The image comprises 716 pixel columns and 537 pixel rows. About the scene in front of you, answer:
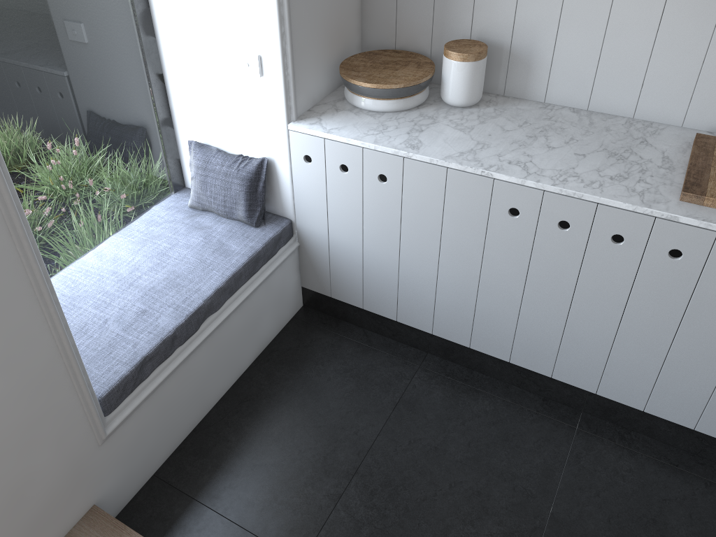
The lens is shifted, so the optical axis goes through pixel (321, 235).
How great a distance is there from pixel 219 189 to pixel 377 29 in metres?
0.90

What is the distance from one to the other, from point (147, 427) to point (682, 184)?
1.81 m

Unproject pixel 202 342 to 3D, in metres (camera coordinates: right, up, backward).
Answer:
(-0.41, -0.37, -2.14)

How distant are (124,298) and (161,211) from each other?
55cm

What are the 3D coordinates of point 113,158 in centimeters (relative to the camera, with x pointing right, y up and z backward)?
(-80, 29, -235)

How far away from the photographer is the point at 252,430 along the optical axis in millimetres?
2237

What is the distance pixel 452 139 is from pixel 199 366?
1172mm

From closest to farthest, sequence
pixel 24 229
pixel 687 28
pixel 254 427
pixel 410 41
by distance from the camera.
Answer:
pixel 24 229, pixel 687 28, pixel 254 427, pixel 410 41

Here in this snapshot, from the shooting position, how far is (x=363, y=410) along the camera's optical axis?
229cm

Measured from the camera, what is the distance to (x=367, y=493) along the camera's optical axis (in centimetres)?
202

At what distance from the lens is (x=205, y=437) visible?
222 cm

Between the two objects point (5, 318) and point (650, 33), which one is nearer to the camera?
point (5, 318)

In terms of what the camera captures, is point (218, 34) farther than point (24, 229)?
Yes

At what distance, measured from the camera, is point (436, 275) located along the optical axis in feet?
7.38

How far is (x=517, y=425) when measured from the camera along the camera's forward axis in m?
2.20

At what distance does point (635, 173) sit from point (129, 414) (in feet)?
5.58

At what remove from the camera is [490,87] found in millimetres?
2366

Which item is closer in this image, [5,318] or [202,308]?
[5,318]

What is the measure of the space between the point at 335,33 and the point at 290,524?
1.73 meters

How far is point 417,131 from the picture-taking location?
2144mm

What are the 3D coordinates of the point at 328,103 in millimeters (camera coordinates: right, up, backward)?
(21, 503, -2363)

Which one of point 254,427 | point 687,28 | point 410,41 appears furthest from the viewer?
point 410,41

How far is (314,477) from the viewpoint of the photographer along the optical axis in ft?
6.80
